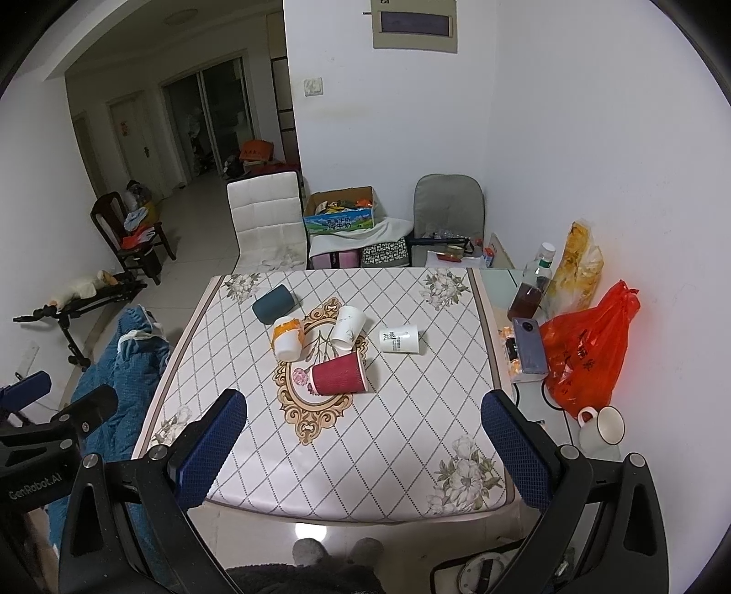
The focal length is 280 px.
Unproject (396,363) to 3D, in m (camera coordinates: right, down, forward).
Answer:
(0.075, 0.123, 0.642)

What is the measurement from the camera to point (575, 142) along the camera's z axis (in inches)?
20.43

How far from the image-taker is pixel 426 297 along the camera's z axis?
78.4 cm

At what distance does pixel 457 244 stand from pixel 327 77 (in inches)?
42.25

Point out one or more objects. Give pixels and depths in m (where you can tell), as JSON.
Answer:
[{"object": "bottle", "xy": [530, 287], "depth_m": 0.625}, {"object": "dark teal cup", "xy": [273, 303], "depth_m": 0.721}, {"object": "red plastic bag", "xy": [589, 347], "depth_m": 0.444}, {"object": "white printed cup", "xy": [399, 339], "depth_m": 0.619}, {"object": "red ribbed cup", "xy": [339, 374], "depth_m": 0.550}, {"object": "white mug", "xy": [602, 425]}]

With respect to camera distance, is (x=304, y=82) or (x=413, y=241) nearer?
(x=304, y=82)

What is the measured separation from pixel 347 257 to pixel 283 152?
323.5 centimetres

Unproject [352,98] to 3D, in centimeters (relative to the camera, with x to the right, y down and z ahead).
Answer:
(-5.5, -99.6, 105.6)

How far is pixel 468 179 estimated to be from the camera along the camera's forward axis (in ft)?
4.289

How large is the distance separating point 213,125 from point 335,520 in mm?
4940

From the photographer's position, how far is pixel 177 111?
3.103 m

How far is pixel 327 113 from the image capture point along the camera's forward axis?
1.112 m

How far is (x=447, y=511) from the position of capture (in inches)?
16.06

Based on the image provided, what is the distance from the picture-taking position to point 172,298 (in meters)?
1.924

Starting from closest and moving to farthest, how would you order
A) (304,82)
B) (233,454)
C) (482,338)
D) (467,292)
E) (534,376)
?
(233,454) → (534,376) → (482,338) → (467,292) → (304,82)

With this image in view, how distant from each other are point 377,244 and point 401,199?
0.331 m

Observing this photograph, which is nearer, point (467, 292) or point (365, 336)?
point (365, 336)

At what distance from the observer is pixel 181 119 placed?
10.671 ft
